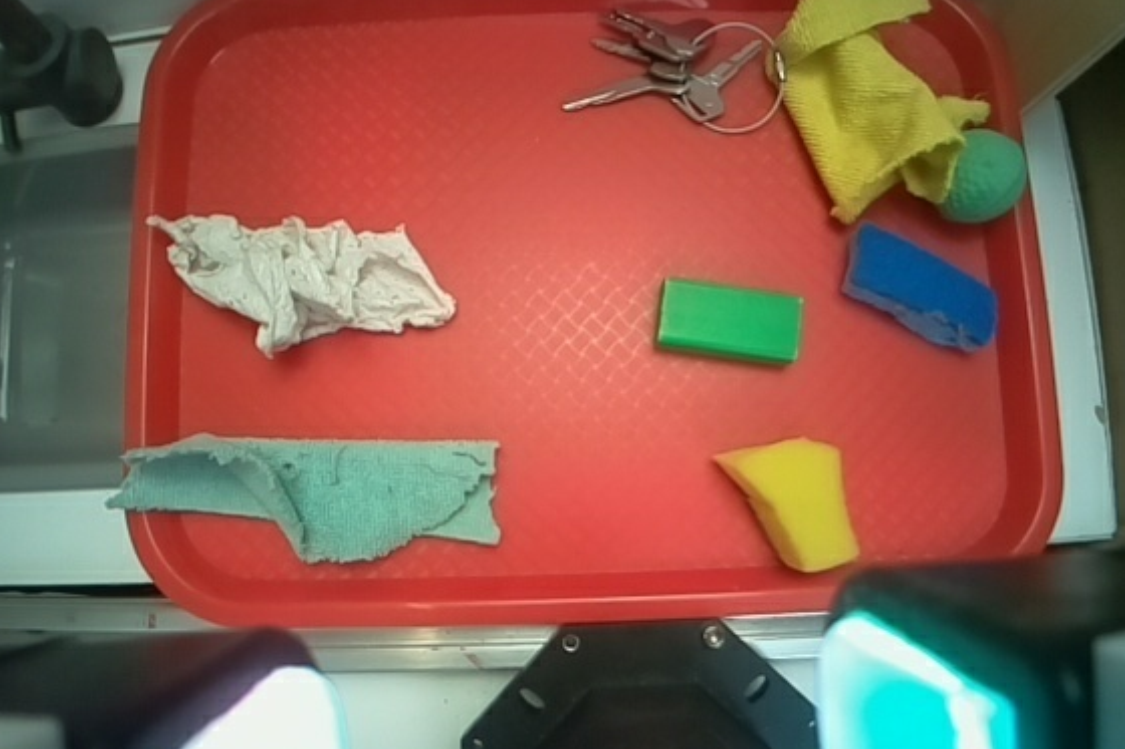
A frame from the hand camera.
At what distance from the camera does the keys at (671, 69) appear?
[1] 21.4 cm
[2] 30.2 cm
2

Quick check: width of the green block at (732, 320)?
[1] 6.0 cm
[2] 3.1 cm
2

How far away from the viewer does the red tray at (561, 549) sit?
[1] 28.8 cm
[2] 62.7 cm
1

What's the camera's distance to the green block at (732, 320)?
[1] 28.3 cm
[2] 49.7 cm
1

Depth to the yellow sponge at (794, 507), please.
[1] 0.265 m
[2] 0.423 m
1

